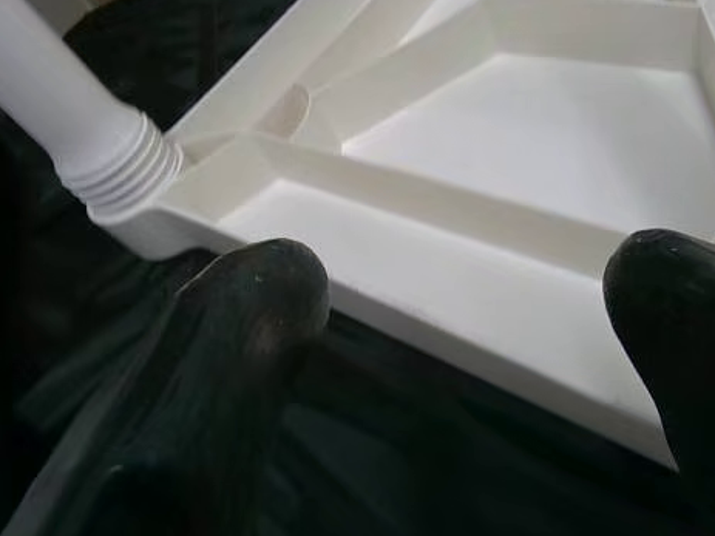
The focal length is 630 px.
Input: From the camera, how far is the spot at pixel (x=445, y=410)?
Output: approx. 19.3 cm
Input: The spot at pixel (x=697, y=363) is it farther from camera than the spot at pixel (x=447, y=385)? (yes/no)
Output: no
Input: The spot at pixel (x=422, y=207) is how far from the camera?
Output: approx. 21.1 cm
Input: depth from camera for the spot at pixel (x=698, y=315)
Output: approx. 7.2 cm
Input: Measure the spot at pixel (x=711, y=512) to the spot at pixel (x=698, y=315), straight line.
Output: approx. 2.2 cm
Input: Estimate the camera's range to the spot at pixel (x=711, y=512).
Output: approx. 7.0 cm
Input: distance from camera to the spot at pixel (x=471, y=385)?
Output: approx. 19.0 cm
